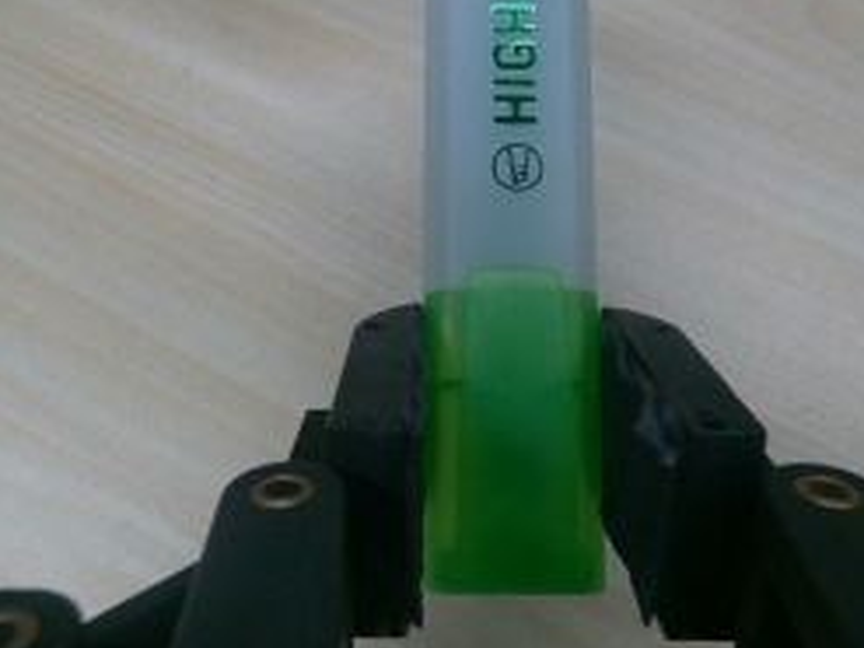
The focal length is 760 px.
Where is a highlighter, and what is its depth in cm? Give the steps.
Location: (512, 250)
Edge pixels: (425, 246), (592, 246)
Size in pixels = 592 - 425 = 167 px
Actual size ~ 2.2 cm
Depth = focal length * actual size / size in pixels = 760 * 2.2 / 167 = 10.0 cm
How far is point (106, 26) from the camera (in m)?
0.179
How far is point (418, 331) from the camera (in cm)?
9.9
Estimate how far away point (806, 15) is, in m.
0.174
